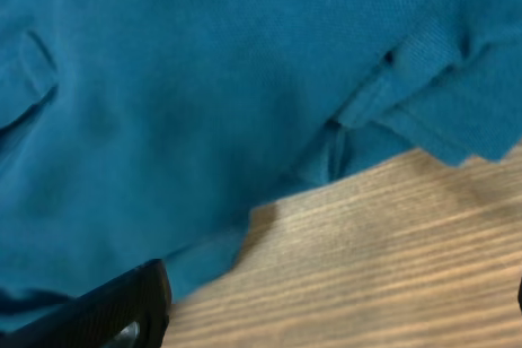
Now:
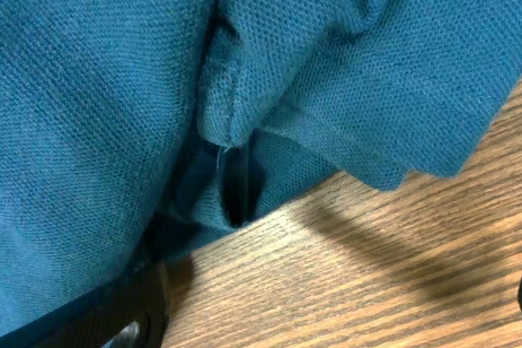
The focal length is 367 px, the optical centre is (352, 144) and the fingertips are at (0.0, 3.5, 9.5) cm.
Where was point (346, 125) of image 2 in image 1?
[436, 123]
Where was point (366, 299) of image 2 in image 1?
[412, 245]
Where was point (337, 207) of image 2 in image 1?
[403, 176]
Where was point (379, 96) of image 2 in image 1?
[462, 108]
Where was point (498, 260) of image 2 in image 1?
[510, 223]
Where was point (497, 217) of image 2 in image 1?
[514, 194]
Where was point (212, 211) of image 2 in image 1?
[318, 171]
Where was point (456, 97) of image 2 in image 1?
[510, 114]
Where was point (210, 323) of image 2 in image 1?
[281, 256]
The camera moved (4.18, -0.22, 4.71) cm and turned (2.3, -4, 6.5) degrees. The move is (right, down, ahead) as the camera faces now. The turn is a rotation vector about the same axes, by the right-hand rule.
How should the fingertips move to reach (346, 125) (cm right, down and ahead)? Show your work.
In image 1: (436, 123)
Lens distortion: small
Without the rotation = (436, 123) rotated by (-2.3, 4, -6.5) degrees = (461, 126)
Disparity in x = 461 - 346 = 115 px
Pixels from centre = 461 - 352 = 109 px
Depth = (focal length * move right - pixels from centre * move ahead) / disparity = (367 * 4.18 - 109 * 4.71) / 115 = (1534.06 - 513.39) / 115 = 1020.67 / 115 = 8.9 cm
Right of the camera = (x - centre x) * depth / focal length = (346 - 352) * 8.9 / 367 = -0.1 cm
Down from the camera = (y - centre y) * depth / focal length = (125 - 144) * 8.9 / 367 = -0.5 cm
From the fingertips = (right, down, depth) - fingertips = (-0.1, -0.5, 8.9) - (0.0, 3.5, 9.5) = (-0.1, -4.0, -0.6) cm
Between the fingers? no
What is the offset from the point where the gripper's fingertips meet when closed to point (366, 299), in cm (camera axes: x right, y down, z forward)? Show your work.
In image 1: (412, 245)
Lens distortion: small
Without the rotation = (412, 245) rotated by (-2.3, 4, -6.5) degrees = (452, 254)
Disparity in x = 452 - 366 = 86 px
Pixels from centre = 452 - 352 = 100 px
Depth = (focal length * move right - pixels from centre * move ahead) / disparity = (367 * 4.18 - 100 * 4.71) / 86 = (1534.06 - 471) / 86 = 1063.06 / 86 = 12.4 cm
Right of the camera = (x - centre x) * depth / focal length = (366 - 352) * 12.4 / 367 = 0.5 cm
Down from the camera = (y - centre y) * depth / focal length = (299 - 144) * 12.4 / 367 = 5.2 cm
From the fingertips = (right, down, depth) - fingertips = (0.5, 5.2, 12.4) - (0.0, 3.5, 9.5) = (0.5, 1.7, 2.9) cm
Between the fingers? no
